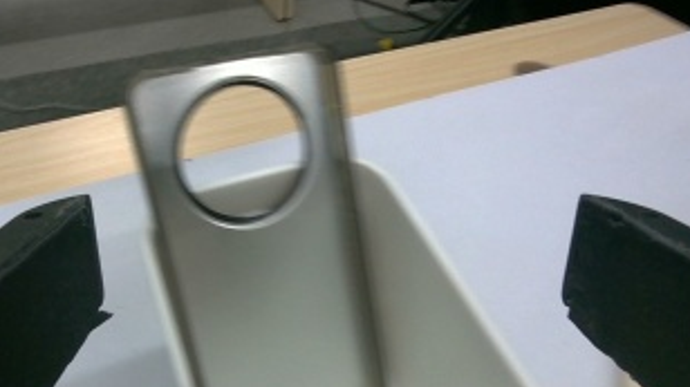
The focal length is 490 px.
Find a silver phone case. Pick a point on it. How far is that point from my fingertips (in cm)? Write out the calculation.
Where the fingertips would meet: at (334, 209), depth ≈ 11.4 cm
Silver phone case: at (265, 282), depth ≈ 18.8 cm
Forward = object depth − fingertip depth = 18.8 − 11.4 = 7.4 cm
Right of the fingertips ≈ -2.0 cm
Down from the fingertips ≈ 3.3 cm
Total distance = √(forward² + right² + down²) = √(7.4² + (-2.0)² + 3.3²) = 8.3 cm
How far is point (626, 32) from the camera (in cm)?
53.8
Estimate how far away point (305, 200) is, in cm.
19.2
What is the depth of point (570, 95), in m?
0.41
